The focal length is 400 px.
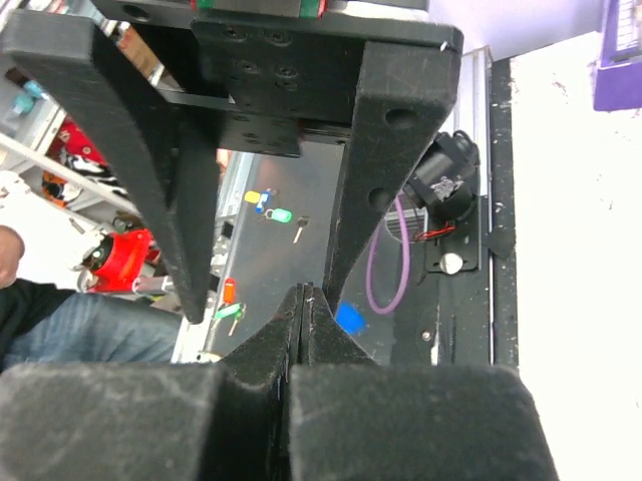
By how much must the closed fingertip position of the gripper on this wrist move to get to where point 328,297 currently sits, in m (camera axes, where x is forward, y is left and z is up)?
(0.004, -0.008, -0.002)

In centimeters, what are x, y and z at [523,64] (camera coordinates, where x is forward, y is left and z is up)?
(59.4, -30.4, 27.2)

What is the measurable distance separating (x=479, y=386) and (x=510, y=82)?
2.230ft

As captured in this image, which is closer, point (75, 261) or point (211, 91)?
point (211, 91)

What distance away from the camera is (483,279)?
0.497 m

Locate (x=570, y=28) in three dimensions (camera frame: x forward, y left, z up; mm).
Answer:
(583, -369, 321)

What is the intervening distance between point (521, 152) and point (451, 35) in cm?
52.1

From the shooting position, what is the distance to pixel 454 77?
0.274ft

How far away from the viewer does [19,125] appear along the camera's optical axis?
73.32 inches

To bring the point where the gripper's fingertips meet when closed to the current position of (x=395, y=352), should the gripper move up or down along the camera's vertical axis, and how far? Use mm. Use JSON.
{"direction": "down", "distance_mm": 125}

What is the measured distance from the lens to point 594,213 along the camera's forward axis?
1.487 feet

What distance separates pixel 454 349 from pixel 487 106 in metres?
0.375

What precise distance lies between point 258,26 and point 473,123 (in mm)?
587

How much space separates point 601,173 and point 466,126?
20.3cm

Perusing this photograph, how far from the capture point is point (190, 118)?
0.467ft

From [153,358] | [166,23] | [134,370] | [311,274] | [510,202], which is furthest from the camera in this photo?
[153,358]

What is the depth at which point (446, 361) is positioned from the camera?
1.574ft

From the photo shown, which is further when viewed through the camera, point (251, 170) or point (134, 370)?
point (251, 170)

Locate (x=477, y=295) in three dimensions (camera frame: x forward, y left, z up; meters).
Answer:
(0.493, -0.194, -0.066)

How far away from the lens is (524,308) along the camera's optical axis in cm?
45.5

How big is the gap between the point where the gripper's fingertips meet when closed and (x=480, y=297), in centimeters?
39.9

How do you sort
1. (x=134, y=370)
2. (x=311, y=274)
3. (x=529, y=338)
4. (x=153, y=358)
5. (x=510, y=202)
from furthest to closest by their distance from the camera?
(x=153, y=358)
(x=311, y=274)
(x=510, y=202)
(x=529, y=338)
(x=134, y=370)

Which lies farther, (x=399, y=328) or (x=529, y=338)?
(x=399, y=328)

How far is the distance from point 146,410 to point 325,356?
53mm

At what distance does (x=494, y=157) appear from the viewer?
1.855 feet

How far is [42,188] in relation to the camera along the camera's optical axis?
76.43 inches

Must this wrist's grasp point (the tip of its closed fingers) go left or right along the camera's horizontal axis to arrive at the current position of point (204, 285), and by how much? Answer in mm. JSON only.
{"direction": "left", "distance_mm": 46}
